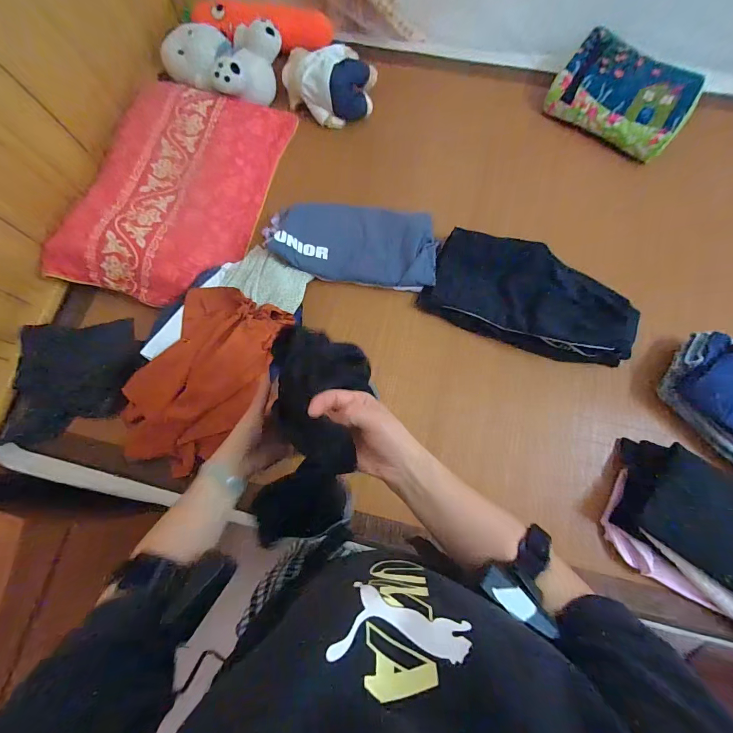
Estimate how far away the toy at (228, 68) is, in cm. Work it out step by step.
Endpoints: (160, 52), (279, 52)
Physical size ≈ 32.8 cm
Size in the image = 279 − 160 = 119 px
Focal length ≈ 370 px
Distance from the camera = focal length × physical size / size in the image = 370 × 32.8 / 119 = 102.0 cm
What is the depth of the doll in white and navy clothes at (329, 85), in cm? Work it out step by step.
Endpoints: (281, 79), (376, 79)
Physical size ≈ 26.7 cm
Size in the image = 376 − 281 = 95 px
Distance from the camera = focal length × physical size / size in the image = 370 × 26.7 / 95 = 104.0 cm
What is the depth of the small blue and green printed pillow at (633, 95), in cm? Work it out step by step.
Endpoints: (565, 65), (684, 125)
Physical size ≈ 36.1 cm
Size in the image = √((684 − 565)² + (125 − 65)²) = 133 px
Distance from the camera = focal length × physical size / size in the image = 370 × 36.1 / 133 = 100.4 cm
